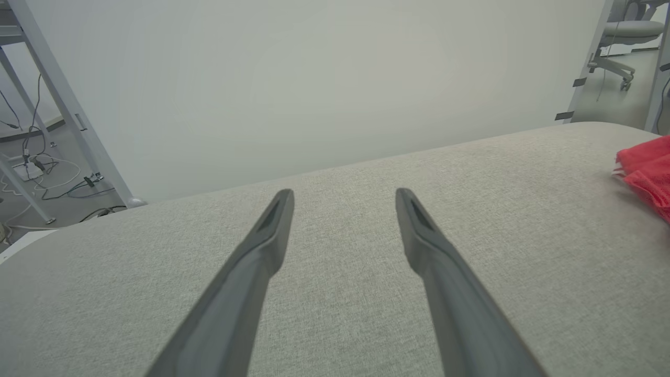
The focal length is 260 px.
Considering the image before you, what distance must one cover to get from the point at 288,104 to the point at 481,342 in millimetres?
561

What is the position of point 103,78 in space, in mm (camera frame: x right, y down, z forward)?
(-444, -192, 468)

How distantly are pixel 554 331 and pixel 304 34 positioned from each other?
0.550 meters

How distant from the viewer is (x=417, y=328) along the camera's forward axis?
6.94 inches

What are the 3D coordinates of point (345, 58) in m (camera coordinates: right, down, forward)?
(0.021, -0.251, 0.532)

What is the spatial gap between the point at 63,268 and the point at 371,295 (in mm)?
333

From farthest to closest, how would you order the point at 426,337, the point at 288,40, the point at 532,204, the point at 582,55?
the point at 582,55 > the point at 288,40 > the point at 532,204 > the point at 426,337

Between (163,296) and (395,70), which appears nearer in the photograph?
(163,296)

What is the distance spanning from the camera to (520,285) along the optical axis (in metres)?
0.196

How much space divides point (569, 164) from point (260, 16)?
556mm

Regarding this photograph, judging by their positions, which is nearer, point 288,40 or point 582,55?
point 288,40

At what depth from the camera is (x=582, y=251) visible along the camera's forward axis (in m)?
0.216

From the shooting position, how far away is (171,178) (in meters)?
0.600

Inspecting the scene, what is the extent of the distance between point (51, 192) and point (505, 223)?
6.278 ft

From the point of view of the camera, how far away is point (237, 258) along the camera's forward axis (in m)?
0.071

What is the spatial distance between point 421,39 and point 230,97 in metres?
0.423

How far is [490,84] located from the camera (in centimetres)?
62.6

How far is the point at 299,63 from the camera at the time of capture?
20.50 inches

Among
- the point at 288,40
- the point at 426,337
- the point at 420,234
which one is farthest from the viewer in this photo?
the point at 288,40

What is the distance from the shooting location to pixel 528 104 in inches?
26.62

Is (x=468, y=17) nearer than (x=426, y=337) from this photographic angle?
No

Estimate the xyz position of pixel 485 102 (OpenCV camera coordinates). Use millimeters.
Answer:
(386, -196, 649)

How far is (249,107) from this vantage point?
1.798ft
